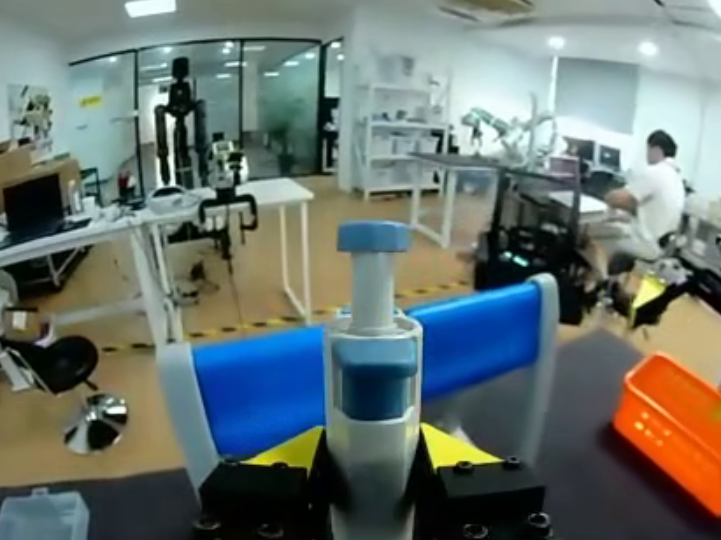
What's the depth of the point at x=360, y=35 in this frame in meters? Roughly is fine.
4.0 meters

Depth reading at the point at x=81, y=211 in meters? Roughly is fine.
1.5 meters

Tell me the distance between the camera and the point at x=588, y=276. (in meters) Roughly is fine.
1.5 meters

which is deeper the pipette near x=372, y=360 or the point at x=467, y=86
The point at x=467, y=86

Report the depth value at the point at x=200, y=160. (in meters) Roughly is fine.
2.8 meters

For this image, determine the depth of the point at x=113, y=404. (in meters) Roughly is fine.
1.3 meters

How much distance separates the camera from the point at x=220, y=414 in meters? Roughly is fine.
0.2 meters

